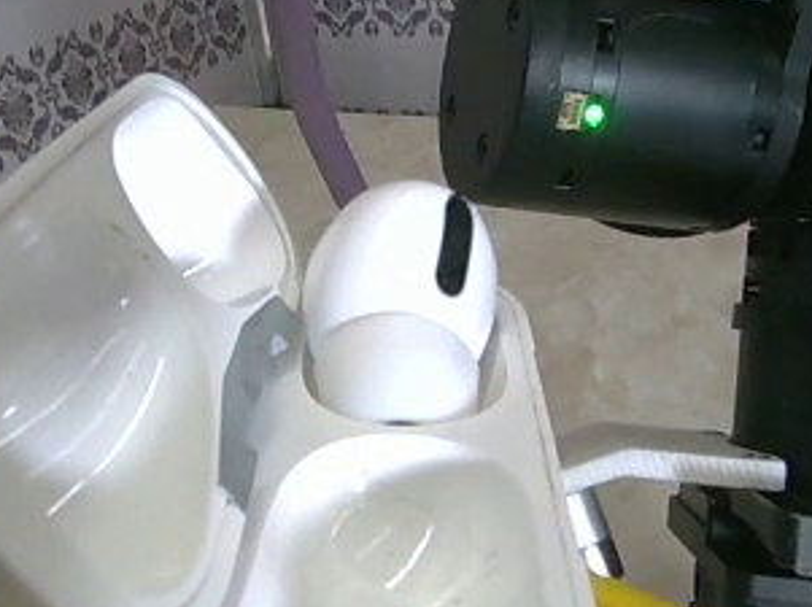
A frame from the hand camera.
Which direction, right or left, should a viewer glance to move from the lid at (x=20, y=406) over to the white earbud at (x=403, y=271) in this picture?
Right.

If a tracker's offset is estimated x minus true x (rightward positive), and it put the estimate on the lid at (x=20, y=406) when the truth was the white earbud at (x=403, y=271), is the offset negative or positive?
Negative.

